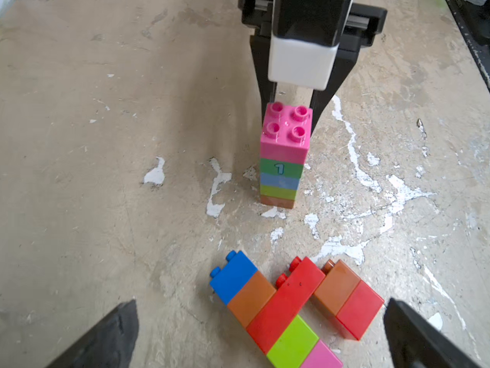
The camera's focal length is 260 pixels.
Need the left-right offset of the longer blue brick at pixel [232, 278] wrt the fingertips. A rough figure will do.
Around 2 centimetres left.
Looking down the gripper's axis, how far ahead of the tips is the longer blue brick at pixel [232, 278]? A rough figure will do.
About 7 centimetres along the axis.
